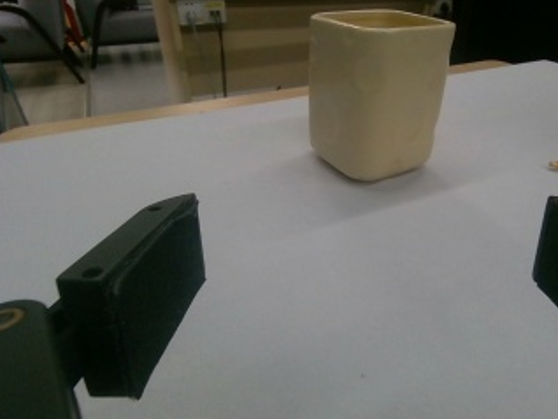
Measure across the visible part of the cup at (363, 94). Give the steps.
Real span ≈ 9.9 cm
Edge pixels: (309, 93), (440, 97)
Apparent span = √((440 − 309)² + (97 − 93)²) = 131 px
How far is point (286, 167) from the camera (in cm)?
32.4
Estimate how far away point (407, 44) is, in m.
0.24
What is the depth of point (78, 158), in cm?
33.0
